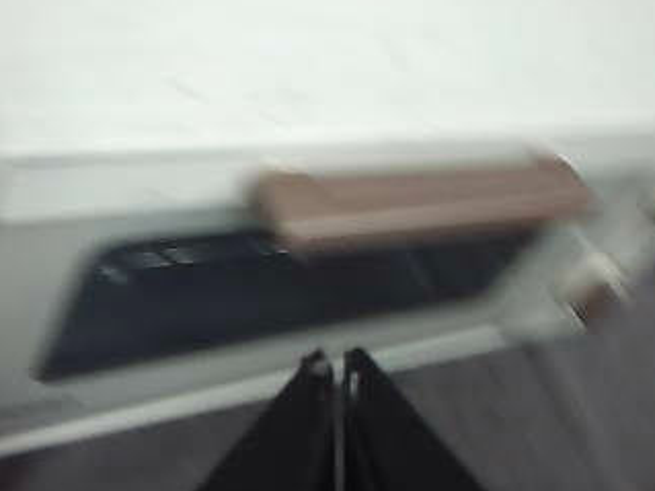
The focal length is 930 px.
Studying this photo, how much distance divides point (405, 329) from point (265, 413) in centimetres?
35.9

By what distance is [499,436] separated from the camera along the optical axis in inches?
20.19

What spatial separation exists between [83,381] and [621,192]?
0.239 meters

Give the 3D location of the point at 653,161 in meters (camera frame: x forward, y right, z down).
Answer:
(0.397, 0.140, -0.036)

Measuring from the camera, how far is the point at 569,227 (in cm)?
42.6

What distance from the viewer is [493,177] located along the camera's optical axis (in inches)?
12.79

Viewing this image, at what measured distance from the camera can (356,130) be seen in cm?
29.0

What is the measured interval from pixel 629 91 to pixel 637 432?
25.6 centimetres

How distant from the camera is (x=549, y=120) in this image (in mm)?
339

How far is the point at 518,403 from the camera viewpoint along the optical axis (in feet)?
1.752

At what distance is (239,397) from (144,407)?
0.052 m

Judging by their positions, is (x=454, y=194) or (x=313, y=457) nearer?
(x=313, y=457)

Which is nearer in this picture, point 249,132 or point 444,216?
point 249,132

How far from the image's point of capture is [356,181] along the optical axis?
0.293 meters

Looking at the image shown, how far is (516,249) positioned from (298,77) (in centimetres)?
17.5

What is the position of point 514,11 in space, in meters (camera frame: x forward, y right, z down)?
(0.383, 0.078, -0.098)

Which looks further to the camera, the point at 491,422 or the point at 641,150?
the point at 491,422

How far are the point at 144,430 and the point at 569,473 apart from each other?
23.3 cm

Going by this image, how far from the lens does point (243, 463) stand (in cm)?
9.3

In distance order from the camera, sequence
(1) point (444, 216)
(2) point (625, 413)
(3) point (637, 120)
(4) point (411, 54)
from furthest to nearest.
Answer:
(2) point (625, 413), (3) point (637, 120), (4) point (411, 54), (1) point (444, 216)

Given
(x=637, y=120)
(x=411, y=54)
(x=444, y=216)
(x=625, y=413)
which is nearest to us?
(x=444, y=216)

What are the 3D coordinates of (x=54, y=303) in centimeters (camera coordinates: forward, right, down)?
(30.0, -8.6, 1.8)

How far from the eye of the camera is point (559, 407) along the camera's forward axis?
54.5cm
